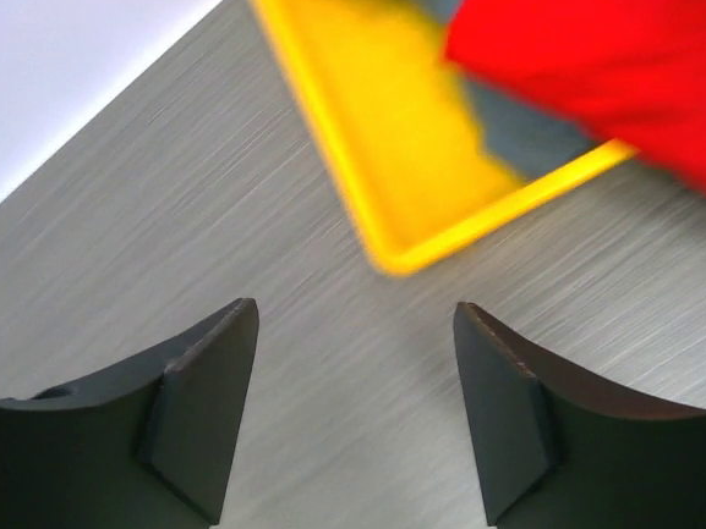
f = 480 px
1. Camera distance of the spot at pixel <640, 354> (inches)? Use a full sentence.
The range from the camera to the spot at pixel <640, 354> is 11.2 inches.
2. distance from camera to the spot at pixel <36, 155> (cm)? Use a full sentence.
The estimated depth of the spot at pixel <36, 155> from the camera is 51.0 centimetres.
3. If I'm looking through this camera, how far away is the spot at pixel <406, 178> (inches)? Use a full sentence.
The camera is separated from the spot at pixel <406, 178> by 14.1 inches.
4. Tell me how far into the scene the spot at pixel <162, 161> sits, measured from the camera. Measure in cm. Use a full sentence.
The estimated depth of the spot at pixel <162, 161> from the camera is 45.2 centimetres.
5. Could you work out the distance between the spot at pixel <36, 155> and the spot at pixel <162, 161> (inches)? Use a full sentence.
distance from the spot at pixel <36, 155> to the spot at pixel <162, 161> is roughly 6.7 inches
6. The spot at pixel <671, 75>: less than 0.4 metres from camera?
Yes
